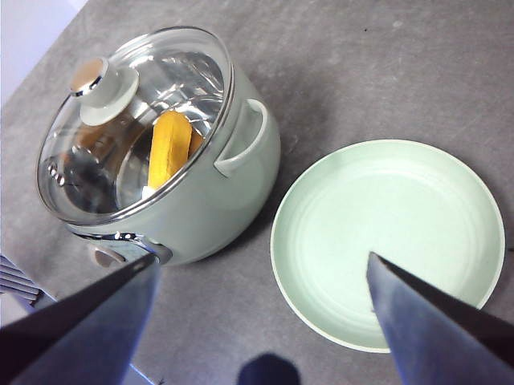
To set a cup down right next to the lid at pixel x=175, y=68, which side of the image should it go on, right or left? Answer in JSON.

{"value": "left"}

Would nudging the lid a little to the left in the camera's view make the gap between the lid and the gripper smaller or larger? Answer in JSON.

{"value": "larger"}

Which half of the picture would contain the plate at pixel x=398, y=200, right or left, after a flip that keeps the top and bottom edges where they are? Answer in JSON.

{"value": "left"}

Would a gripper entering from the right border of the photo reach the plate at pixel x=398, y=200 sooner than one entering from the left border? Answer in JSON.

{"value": "yes"}

